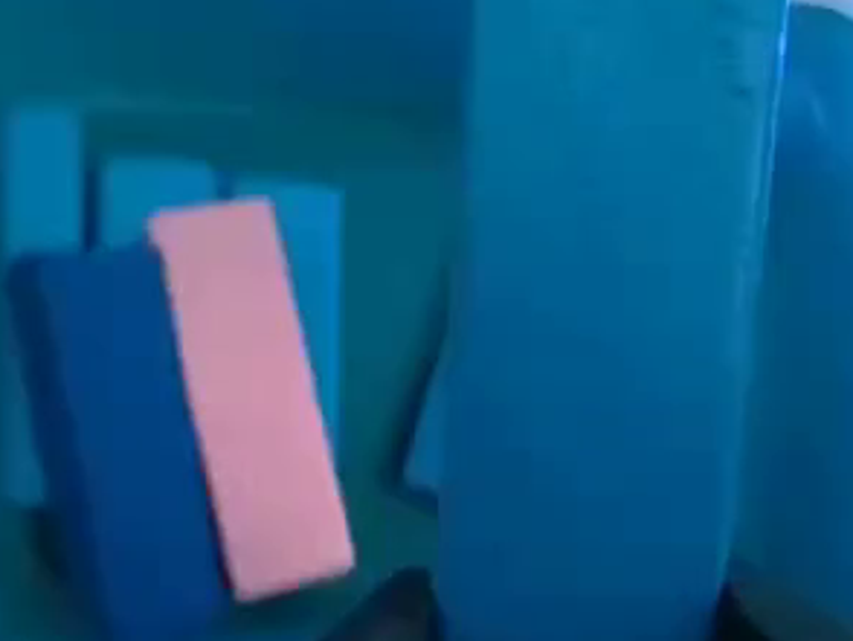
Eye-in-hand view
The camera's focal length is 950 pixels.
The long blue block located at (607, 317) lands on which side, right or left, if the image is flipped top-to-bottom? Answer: Right
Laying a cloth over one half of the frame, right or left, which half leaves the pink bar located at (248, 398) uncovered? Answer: Right
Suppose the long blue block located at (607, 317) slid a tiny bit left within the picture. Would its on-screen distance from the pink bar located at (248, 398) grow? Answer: No
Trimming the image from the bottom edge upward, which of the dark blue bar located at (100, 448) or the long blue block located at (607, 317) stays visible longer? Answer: The long blue block
